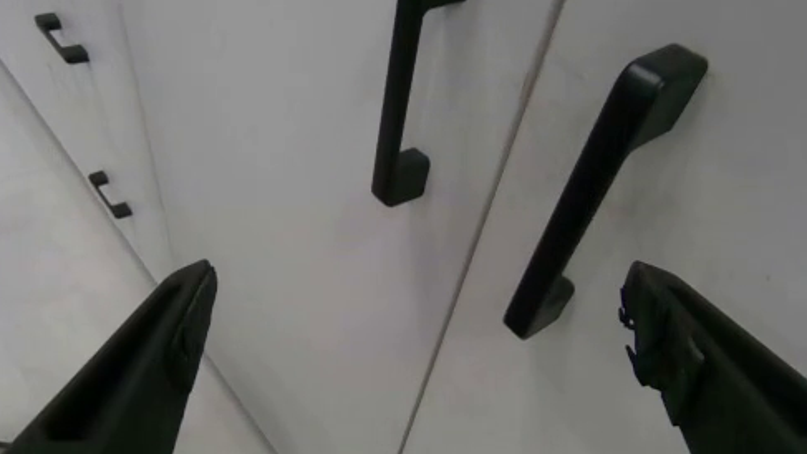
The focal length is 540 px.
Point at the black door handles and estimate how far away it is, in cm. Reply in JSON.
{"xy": [597, 193], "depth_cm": 12.1}
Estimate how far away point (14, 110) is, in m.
1.17
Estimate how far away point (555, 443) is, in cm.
21.2
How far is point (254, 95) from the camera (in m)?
0.32
